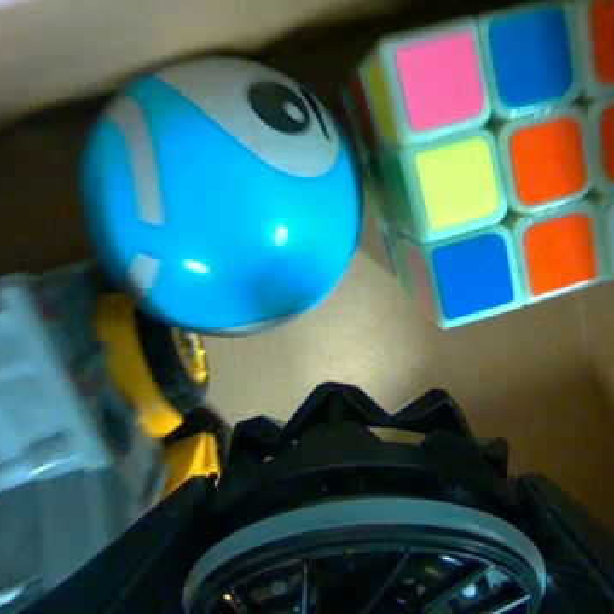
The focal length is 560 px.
Question: Confirm or deny: the blue ball is wider than 0.09 m. True or false?
Answer: false

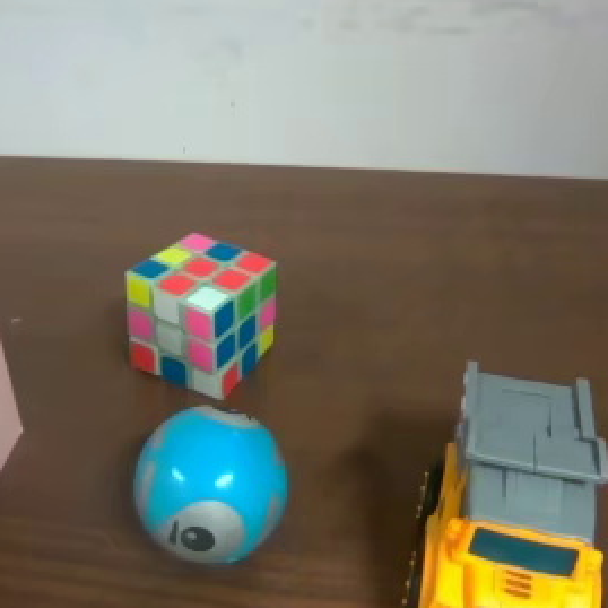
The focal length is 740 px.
Question: Confirm or deny: the puzzle cube is wider than 0.2 m. True or false?
Answer: false

